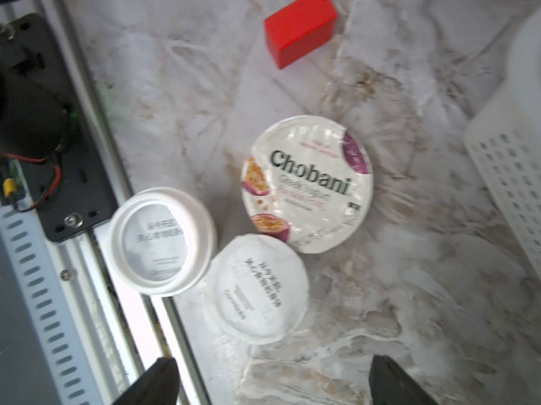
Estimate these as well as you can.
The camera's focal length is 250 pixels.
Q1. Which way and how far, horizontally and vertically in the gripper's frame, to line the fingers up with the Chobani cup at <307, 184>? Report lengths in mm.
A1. Move the gripper 23 millimeters to the right and 28 millimeters up.

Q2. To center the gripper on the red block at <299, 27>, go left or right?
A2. Pretty sure it's right.

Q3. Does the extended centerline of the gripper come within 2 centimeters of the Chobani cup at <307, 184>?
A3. No

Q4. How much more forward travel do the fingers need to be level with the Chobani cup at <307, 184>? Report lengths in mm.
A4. It's 122 millimeters.

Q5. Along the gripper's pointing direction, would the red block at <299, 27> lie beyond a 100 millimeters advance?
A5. Yes

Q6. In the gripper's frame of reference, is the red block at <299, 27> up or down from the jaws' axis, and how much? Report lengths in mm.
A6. The gripper's vertical error to the red block at <299, 27>, expressed in its own frame, is 132 millimeters up.

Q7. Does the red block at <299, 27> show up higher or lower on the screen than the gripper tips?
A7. The red block at <299, 27> is higher in the frame.

